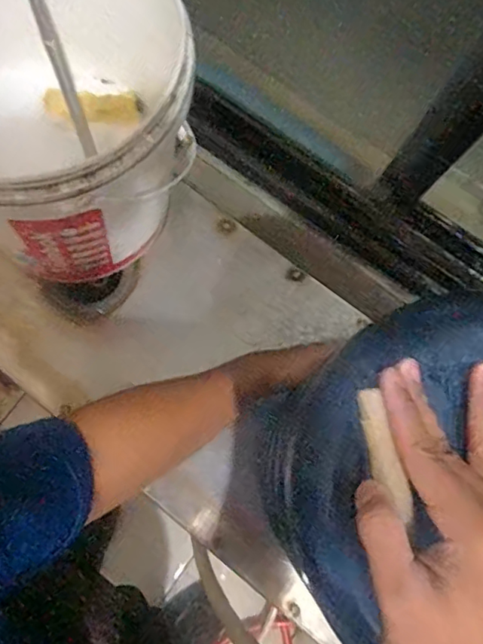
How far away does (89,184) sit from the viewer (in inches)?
17.64

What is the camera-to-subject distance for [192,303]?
0.737 metres

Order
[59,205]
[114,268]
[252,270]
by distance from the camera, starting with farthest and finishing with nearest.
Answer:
[252,270]
[114,268]
[59,205]

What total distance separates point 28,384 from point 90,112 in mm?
363

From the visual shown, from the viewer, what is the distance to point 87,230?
0.550 metres

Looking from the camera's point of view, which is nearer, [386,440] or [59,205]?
[386,440]

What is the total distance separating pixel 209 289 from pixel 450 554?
51.5 cm

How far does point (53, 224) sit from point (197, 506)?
38.4 centimetres

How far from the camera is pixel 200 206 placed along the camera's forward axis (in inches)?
28.61

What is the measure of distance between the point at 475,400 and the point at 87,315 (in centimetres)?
50.9

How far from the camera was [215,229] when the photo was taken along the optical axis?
0.737 metres

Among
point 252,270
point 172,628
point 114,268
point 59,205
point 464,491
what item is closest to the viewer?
point 464,491

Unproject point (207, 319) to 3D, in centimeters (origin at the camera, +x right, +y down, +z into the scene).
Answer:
(-4.8, -0.4, 74.1)

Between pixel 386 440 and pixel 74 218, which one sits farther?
pixel 74 218

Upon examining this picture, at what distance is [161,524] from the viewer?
1.282m

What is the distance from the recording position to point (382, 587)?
27.1cm

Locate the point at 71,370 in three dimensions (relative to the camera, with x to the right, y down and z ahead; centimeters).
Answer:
(-23.1, 6.5, 71.7)

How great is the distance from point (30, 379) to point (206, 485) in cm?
27.0

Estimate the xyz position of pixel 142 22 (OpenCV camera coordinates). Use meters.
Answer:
(-0.122, -0.369, 0.644)

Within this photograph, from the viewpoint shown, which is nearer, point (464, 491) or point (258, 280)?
point (464, 491)

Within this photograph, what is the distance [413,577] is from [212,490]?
17.14 inches

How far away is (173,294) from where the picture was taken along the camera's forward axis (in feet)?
2.393

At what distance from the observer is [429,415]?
322 mm
